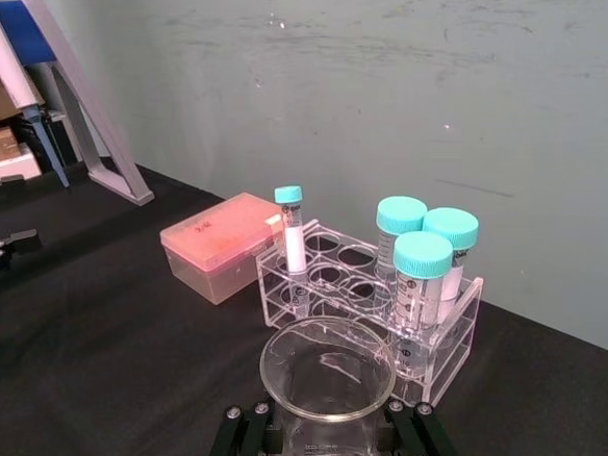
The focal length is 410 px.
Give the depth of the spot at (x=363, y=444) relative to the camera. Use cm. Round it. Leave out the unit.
13

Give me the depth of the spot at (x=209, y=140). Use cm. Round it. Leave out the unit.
104

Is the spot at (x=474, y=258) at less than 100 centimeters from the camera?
Yes.

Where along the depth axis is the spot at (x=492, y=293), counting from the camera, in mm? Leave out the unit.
693

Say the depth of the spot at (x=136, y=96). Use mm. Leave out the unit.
1190

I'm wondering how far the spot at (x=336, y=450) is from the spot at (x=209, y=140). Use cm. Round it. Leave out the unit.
100

